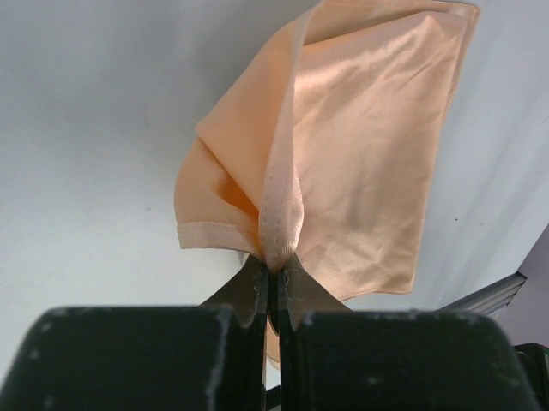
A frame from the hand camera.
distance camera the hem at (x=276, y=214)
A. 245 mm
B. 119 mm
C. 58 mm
B
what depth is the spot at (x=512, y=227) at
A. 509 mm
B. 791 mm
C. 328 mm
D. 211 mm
A
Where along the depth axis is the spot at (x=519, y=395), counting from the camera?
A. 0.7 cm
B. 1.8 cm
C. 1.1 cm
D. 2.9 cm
D
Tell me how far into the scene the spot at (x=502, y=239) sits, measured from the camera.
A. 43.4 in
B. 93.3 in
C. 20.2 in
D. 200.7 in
C
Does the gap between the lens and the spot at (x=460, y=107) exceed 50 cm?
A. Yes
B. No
B
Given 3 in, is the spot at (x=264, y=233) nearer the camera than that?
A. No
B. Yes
A
